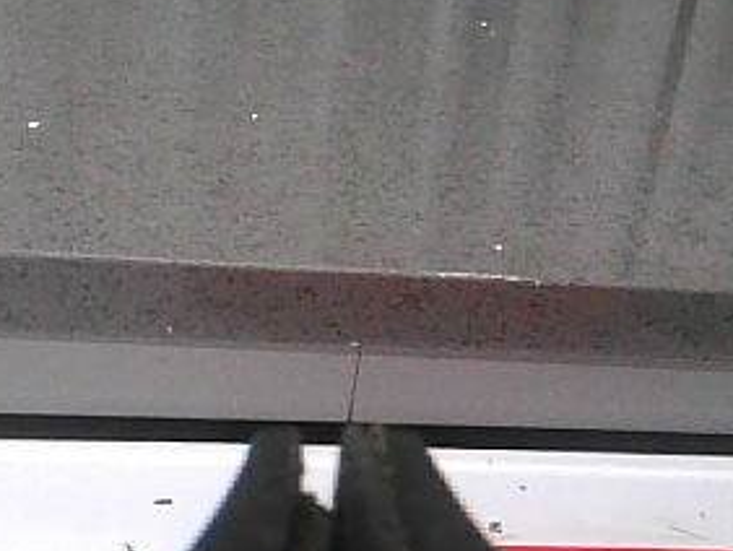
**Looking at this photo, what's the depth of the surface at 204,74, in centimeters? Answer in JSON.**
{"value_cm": 78.9}

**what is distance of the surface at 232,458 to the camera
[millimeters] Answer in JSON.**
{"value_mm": 598}

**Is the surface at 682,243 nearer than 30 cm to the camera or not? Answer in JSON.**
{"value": false}

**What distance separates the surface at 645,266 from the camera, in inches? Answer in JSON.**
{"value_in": 24.1}

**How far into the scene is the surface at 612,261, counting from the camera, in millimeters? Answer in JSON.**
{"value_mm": 613}

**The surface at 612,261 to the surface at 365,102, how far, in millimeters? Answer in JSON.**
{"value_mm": 225}

